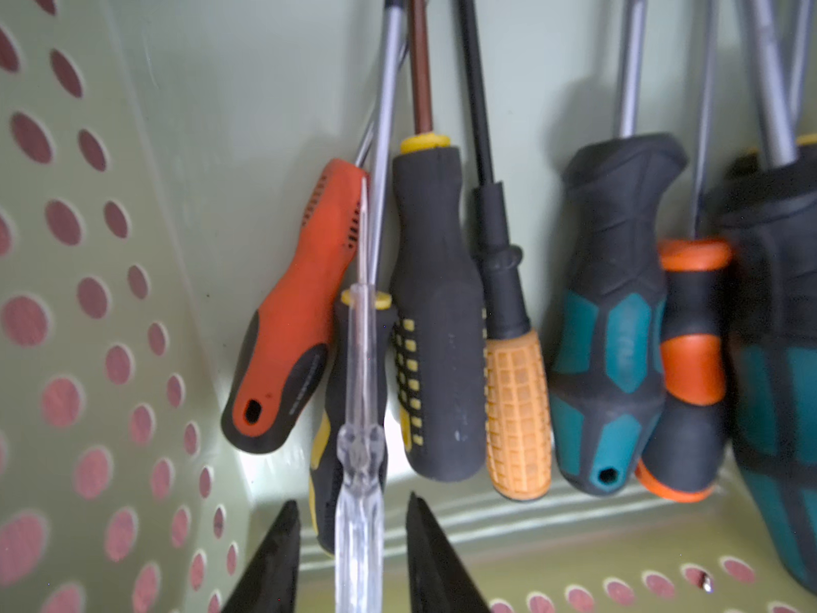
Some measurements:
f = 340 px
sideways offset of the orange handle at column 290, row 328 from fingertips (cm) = 2.0 left
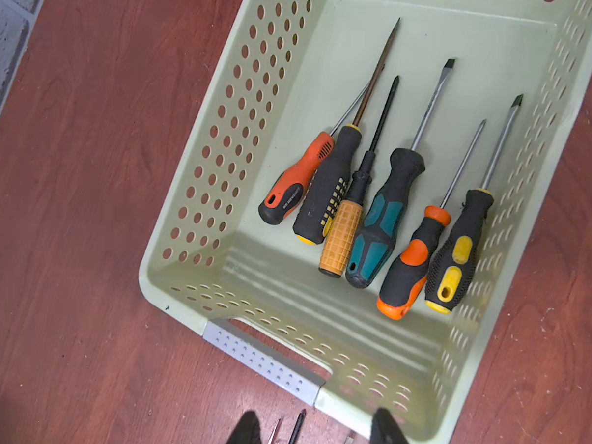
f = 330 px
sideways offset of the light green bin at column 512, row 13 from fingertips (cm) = 14.1 right
